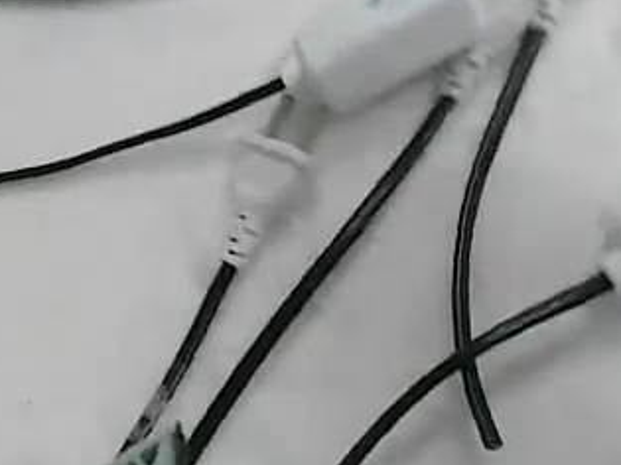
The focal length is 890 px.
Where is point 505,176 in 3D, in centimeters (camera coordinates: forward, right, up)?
(23.4, 4.9, 1.4)

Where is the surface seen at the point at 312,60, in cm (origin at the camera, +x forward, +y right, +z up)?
(24.4, 0.0, 4.6)

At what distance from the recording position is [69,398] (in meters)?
0.232

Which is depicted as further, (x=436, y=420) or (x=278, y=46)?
(x=278, y=46)

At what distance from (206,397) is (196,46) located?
0.326 ft

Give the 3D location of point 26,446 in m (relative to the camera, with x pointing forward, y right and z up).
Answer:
(0.230, -0.075, -0.057)

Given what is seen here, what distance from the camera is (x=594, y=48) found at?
24.0cm

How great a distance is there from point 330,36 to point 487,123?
0.154 ft

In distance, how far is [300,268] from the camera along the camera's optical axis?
0.234 metres

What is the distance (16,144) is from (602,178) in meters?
0.158

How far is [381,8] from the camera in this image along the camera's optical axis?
0.791ft

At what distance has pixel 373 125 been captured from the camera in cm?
24.2

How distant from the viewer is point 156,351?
0.232 meters

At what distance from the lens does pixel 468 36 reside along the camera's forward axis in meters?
0.242

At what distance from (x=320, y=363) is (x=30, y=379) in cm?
7.9

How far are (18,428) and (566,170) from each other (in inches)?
6.15

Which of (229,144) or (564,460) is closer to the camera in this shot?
(564,460)

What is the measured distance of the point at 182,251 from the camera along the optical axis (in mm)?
239

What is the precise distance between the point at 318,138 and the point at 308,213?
0.069 feet

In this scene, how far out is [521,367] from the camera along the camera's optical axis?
0.721 feet

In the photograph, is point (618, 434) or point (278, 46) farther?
point (278, 46)
